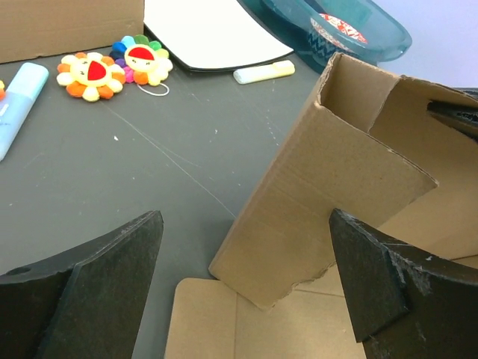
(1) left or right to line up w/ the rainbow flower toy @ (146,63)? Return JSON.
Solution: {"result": "left"}
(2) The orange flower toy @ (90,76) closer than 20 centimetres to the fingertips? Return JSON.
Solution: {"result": false}
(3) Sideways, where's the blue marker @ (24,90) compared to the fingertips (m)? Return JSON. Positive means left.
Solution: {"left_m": 0.21}
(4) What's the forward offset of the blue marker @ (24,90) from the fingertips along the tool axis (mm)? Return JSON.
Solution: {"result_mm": 157}
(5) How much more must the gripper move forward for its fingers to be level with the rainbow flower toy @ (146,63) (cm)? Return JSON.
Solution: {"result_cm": 25}
